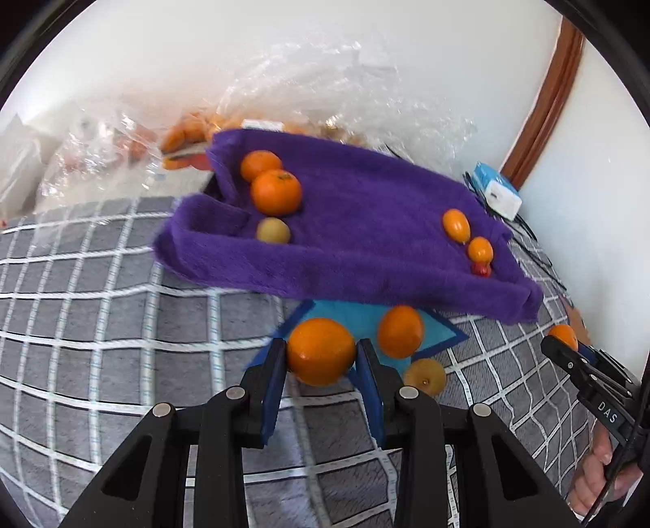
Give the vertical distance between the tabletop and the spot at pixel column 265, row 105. 58 mm
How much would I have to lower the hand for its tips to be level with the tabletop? 18 mm
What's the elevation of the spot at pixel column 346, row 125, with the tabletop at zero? 49 mm
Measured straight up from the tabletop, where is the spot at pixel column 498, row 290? 33 mm
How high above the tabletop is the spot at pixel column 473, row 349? 0 mm
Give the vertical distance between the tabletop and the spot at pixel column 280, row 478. 0 mm
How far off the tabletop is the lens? 137 mm
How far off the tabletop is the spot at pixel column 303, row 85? 95 mm
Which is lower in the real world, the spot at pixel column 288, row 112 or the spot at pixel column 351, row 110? the spot at pixel column 288, row 112
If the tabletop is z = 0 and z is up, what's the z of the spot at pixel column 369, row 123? 61 mm
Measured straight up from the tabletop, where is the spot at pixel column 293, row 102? 65 mm
